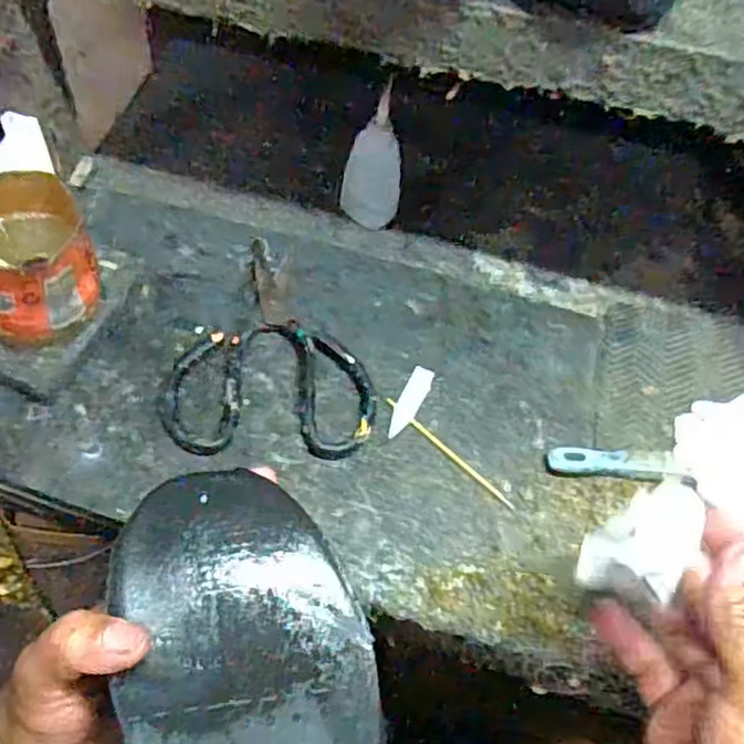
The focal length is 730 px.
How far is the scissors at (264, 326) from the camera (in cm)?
48.5
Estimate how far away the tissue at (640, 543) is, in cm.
32.8
